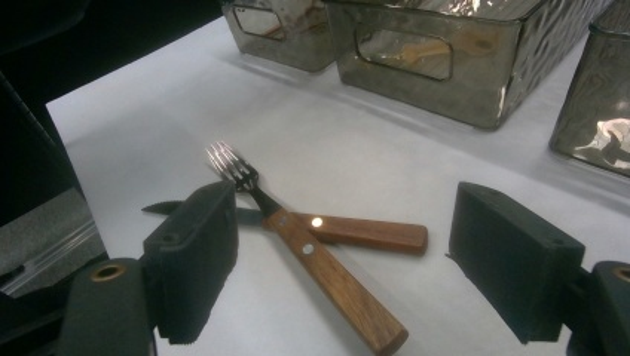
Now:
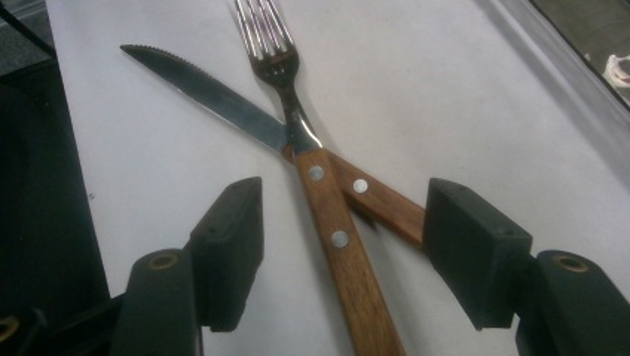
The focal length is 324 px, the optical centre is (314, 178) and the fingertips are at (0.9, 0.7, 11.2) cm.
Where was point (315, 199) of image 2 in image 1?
[286, 234]
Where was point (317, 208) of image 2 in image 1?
[289, 239]
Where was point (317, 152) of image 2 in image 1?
[279, 209]
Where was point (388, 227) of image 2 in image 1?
[350, 243]
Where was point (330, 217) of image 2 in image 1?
[298, 240]
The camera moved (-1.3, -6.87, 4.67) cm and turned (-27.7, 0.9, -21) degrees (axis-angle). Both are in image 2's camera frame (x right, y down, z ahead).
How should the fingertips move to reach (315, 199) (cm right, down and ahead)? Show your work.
Match in image 1: (286, 234)
Lens distortion: small
With the camera's turn undone = (286, 234) rotated by (27.7, -0.9, 21) degrees = (290, 61)
Shift in y = 61 - 199 = -138 px
Pixels from centre = 61 - 178 = -117 px
Depth = (focal length * move down - pixels from centre * move ahead) / shift = (324 * (-6.87) - (-117) * 4.67) / (-138) = (-2225.88 - (-546.39)) / (-138) = -1679.49 / (-138) = 12.2 cm
Right of the camera = (x - centre x) * depth / focal length = (315 - 314) * 12.2 / 324 = 0.0 cm
Down from the camera = (y - centre y) * depth / focal length = (199 - 178) * 12.2 / 324 = 0.8 cm
From the fingertips = (right, down, depth) - fingertips = (0.0, 0.8, 12.2) - (0.9, 0.7, 11.2) = (-0.9, 0.1, 1.0) cm
Would the fingertips close on that exact spot? maybe
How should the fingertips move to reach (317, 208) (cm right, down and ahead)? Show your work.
Match in image 1: (289, 239)
Lens distortion: small
With the camera's turn undone = (289, 239) rotated by (27.7, -0.9, 21) degrees = (292, 67)
Shift in y = 67 - 208 = -141 px
Pixels from centre = 67 - 178 = -111 px
Depth = (focal length * move down - pixels from centre * move ahead) / shift = (324 * (-6.87) - (-111) * 4.67) / (-141) = (-2225.88 - (-518.37)) / (-141) = -1707.51 / (-141) = 12.1 cm
Right of the camera = (x - centre x) * depth / focal length = (317 - 314) * 12.1 / 324 = 0.1 cm
Down from the camera = (y - centre y) * depth / focal length = (208 - 178) * 12.1 / 324 = 1.1 cm
From the fingertips = (right, down, depth) - fingertips = (0.1, 1.1, 12.1) - (0.9, 0.7, 11.2) = (-0.8, 0.4, 0.9) cm
Would the fingertips close on that exact spot? maybe
